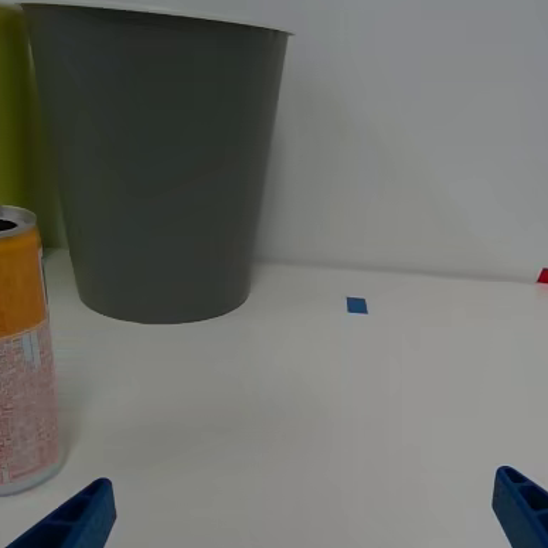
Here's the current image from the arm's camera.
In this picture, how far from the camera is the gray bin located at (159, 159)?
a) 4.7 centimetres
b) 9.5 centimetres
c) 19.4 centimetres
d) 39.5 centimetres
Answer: d
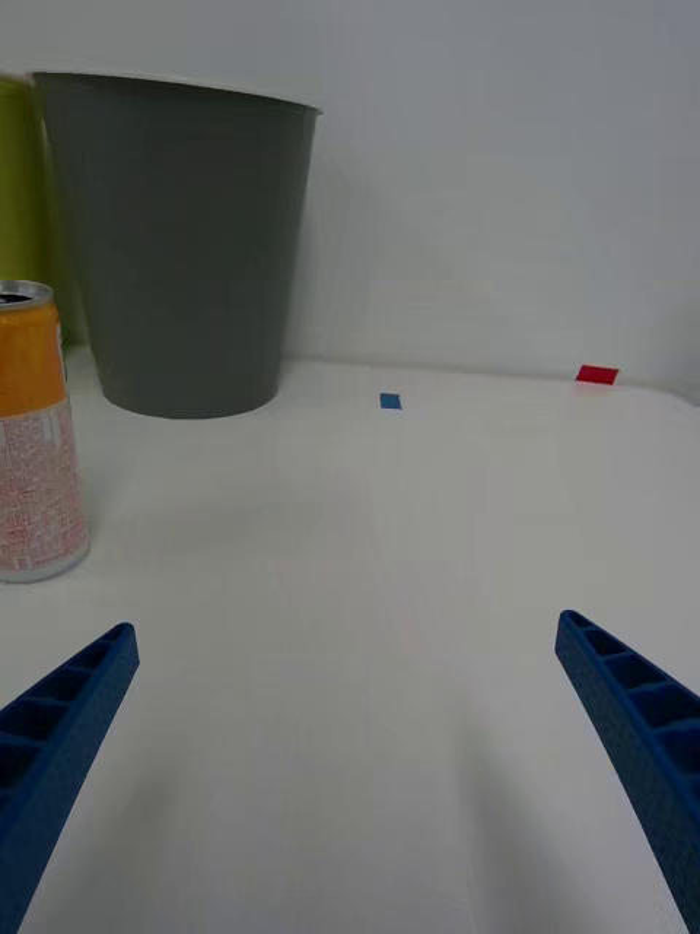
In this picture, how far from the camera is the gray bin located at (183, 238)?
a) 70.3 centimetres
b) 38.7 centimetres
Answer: b
